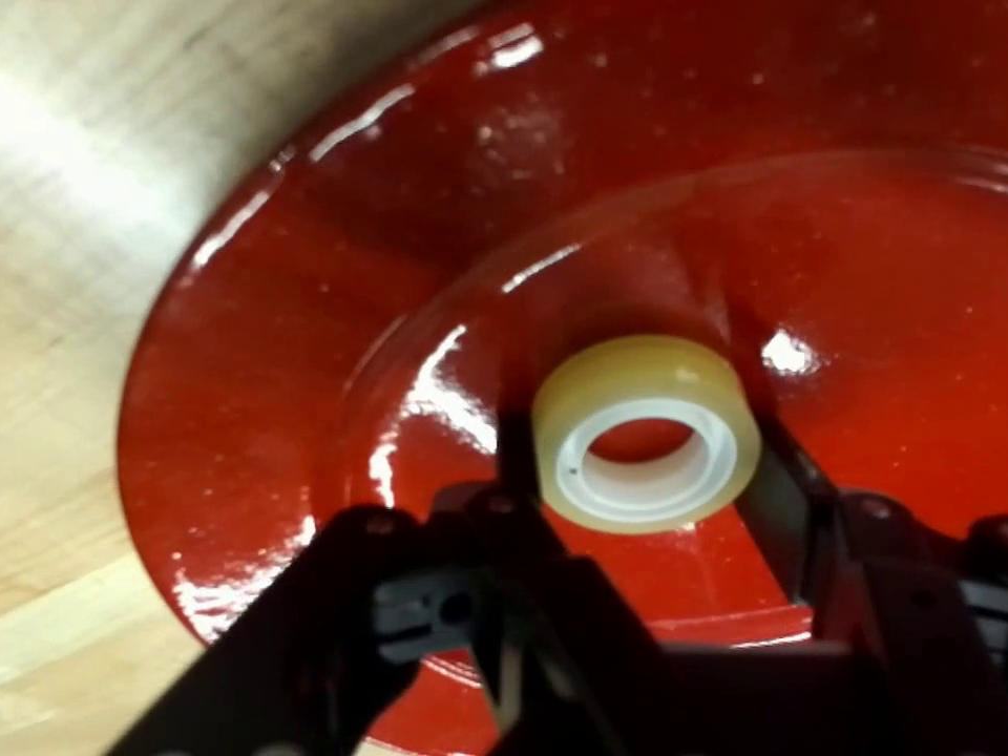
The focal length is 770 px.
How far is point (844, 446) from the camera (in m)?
0.176
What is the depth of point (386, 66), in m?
0.115
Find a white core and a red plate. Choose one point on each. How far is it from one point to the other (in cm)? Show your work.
White core: at (588, 482), depth ≈ 15.9 cm
Red plate: at (238, 387), depth ≈ 14.9 cm
Gap across the image ≈ 7.1 cm
Depth gap = 15.9 − 14.9 = 1.0 cm
Total distance = √(gap across the image² + depth gap²) = √(7.1² + 1.0²) = 7.2 cm
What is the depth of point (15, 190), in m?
0.133
